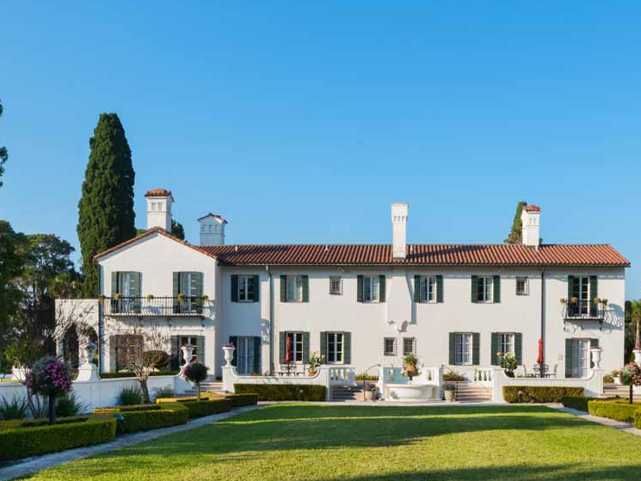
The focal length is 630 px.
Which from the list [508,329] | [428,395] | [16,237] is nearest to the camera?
[428,395]

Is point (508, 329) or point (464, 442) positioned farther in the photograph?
point (508, 329)

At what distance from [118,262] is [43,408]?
1648cm

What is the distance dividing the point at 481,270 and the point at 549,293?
361 centimetres

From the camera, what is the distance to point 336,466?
10045mm

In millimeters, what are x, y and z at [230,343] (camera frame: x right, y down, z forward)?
(-4522, 5316, 32953)

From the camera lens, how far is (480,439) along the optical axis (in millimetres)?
13049

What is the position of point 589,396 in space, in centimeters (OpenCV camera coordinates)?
(1088, 631, 2422)

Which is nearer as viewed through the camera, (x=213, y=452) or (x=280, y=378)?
(x=213, y=452)

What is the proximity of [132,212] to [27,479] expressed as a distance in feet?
110

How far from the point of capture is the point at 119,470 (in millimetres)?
10454

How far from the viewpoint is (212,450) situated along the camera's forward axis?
12.3m

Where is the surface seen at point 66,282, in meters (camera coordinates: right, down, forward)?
(-16.93, 2.92, 45.05)

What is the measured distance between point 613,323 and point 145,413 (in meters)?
23.1

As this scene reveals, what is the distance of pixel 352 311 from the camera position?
1253 inches

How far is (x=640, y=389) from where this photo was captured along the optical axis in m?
25.6

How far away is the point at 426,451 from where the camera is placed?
1154 cm

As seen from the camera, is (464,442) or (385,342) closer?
(464,442)

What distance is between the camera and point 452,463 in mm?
10211

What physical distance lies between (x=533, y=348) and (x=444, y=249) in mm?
6919

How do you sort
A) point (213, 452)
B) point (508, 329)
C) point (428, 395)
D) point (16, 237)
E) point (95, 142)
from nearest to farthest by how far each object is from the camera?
point (213, 452)
point (428, 395)
point (508, 329)
point (95, 142)
point (16, 237)

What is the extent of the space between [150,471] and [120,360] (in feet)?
73.8

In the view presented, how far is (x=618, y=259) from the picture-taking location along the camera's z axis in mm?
30463
